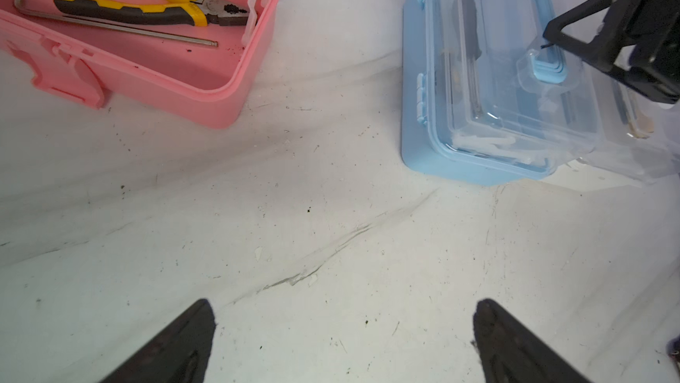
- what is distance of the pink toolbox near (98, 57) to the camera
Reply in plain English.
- 18.2 cm.
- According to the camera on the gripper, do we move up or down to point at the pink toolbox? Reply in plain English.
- Camera frame says up.
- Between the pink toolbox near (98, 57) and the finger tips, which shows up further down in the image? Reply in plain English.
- In the image, the finger tips appear further down.
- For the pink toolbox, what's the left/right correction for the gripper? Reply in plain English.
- Something like 17.5 cm left.
